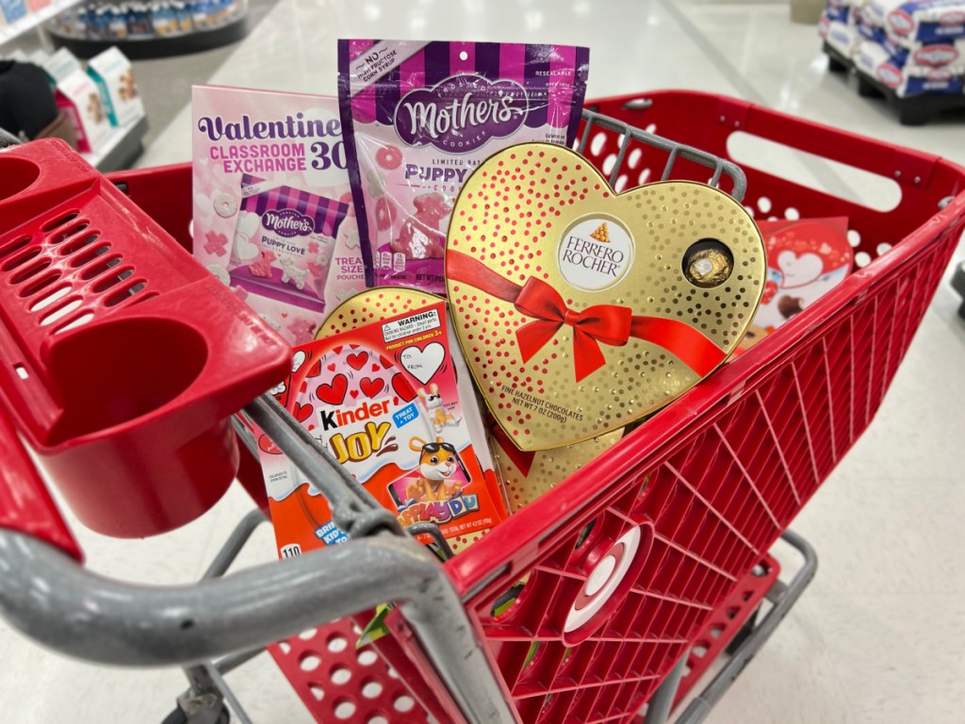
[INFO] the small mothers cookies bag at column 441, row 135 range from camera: 857 millimetres
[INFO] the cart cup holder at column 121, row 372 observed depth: 598 millimetres
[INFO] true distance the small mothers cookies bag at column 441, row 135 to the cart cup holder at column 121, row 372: 357 millimetres
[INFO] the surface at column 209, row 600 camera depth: 454 millimetres
